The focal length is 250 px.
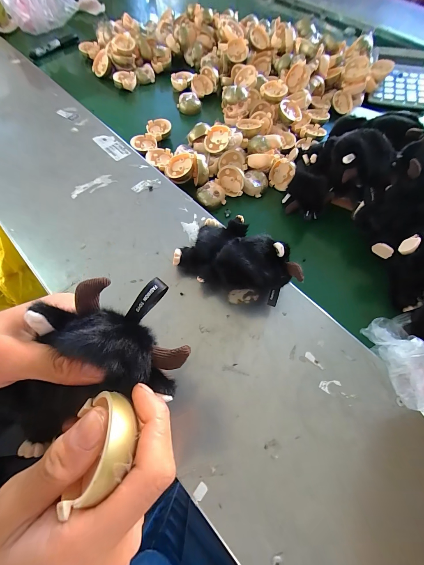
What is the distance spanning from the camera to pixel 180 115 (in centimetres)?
54.0

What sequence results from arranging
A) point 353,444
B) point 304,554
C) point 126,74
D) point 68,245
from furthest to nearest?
point 126,74 > point 68,245 > point 353,444 > point 304,554

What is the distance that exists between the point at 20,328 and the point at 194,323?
0.572 feet

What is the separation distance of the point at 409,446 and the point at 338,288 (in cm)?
21.7

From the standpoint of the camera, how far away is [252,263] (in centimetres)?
27.3

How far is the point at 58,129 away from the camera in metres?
0.469

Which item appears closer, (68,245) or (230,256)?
(230,256)

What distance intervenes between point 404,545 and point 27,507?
0.296m

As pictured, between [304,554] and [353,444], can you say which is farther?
[353,444]

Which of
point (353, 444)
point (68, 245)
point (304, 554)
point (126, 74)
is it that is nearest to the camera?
point (304, 554)

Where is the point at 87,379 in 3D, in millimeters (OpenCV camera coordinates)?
(-75, 58, 151)

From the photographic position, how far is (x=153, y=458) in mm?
117

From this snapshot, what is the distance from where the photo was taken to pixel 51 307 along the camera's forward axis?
0.157 m

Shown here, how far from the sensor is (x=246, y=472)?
23.7 centimetres

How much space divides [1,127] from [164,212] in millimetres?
395

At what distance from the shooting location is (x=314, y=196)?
0.387 metres

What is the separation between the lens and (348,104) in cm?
55.5

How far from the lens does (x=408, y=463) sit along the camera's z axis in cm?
24.2

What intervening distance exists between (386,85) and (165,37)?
1.726 ft

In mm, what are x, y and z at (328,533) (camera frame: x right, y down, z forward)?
(101, 218, 218)

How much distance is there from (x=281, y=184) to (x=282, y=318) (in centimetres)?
25.5

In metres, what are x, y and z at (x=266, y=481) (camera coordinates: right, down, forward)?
(0.051, 0.185, 0.234)

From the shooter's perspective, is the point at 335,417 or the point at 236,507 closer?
the point at 236,507
